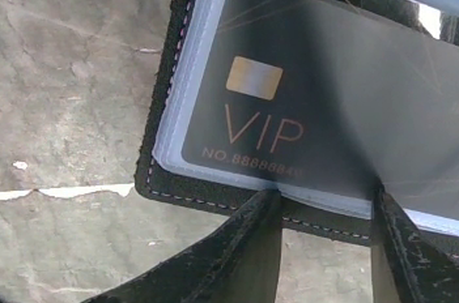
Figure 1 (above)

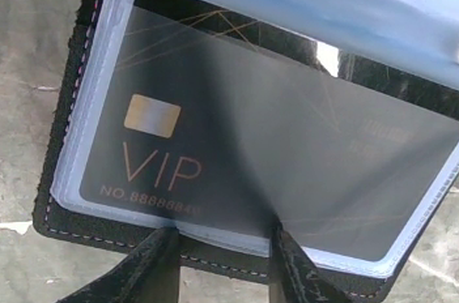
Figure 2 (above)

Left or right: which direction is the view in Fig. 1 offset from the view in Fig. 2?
Left.
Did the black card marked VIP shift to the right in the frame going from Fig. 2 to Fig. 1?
Yes.
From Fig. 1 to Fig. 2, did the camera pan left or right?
Right.
